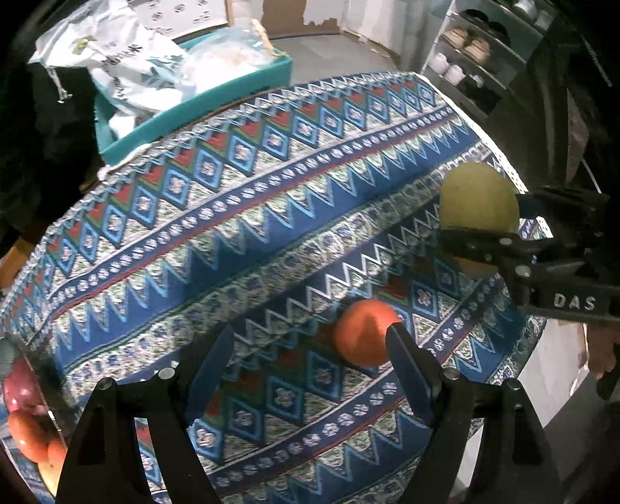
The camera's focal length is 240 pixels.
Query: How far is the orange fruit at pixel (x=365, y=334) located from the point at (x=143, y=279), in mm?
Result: 181 millimetres
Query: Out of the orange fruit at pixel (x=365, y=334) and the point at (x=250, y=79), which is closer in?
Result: the orange fruit at pixel (x=365, y=334)
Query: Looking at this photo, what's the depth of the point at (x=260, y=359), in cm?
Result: 16.5 centimetres
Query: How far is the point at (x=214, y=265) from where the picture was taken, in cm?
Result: 18.4 centimetres
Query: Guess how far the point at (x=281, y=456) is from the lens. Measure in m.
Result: 0.136 metres
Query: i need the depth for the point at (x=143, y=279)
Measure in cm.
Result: 16.7 centimetres
